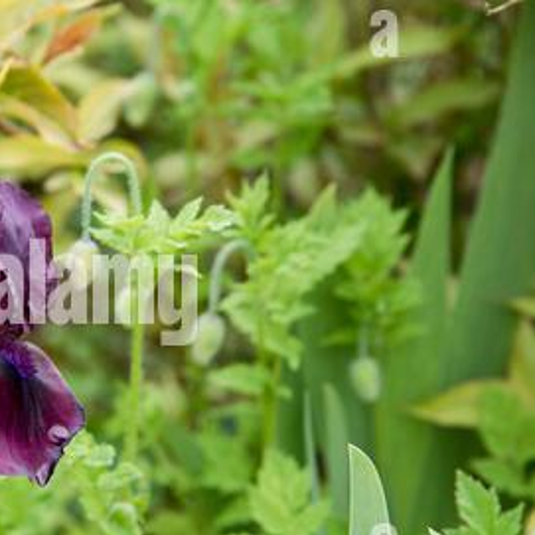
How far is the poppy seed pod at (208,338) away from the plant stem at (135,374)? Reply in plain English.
The straight-line distance between the poppy seed pod at (208,338) and the plant stem at (135,374) is 2.9 inches.

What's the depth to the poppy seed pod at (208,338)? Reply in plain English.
In this image, the depth of the poppy seed pod at (208,338) is roughly 32.5 inches.

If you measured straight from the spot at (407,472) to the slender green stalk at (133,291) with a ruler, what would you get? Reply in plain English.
A straight line from the spot at (407,472) to the slender green stalk at (133,291) would be 6.9 inches long.

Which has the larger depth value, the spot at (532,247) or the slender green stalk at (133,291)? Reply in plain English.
Of the spot at (532,247) and the slender green stalk at (133,291), the one sitting further away is the spot at (532,247).

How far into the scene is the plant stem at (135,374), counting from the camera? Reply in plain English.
The range from the camera to the plant stem at (135,374) is 29.9 inches.

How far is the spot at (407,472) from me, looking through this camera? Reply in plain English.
From the lens, the spot at (407,472) is about 34.7 inches away.

